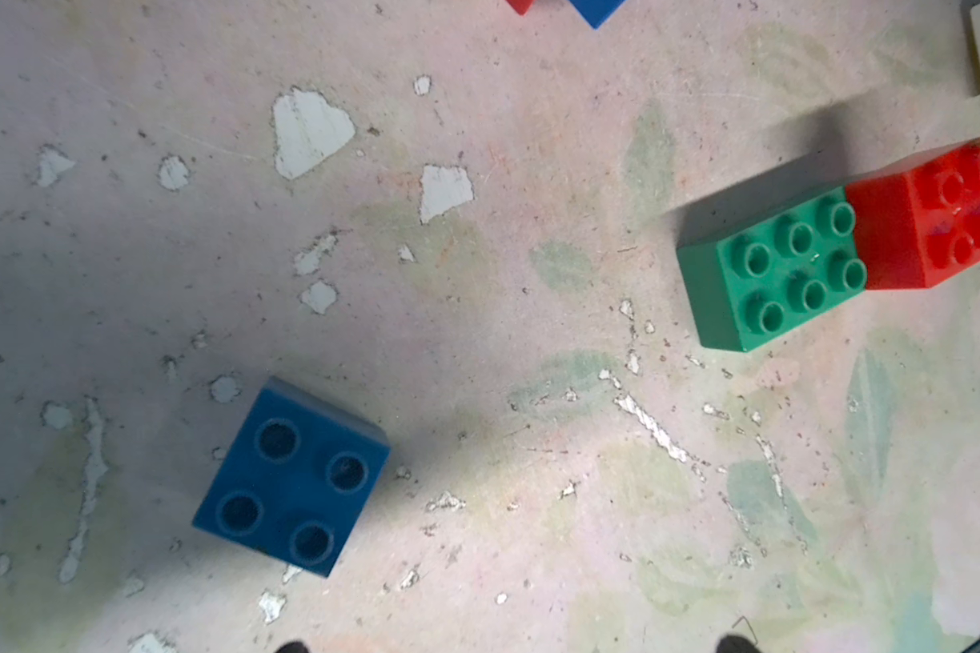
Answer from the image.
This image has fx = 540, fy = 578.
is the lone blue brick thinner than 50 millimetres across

Yes.

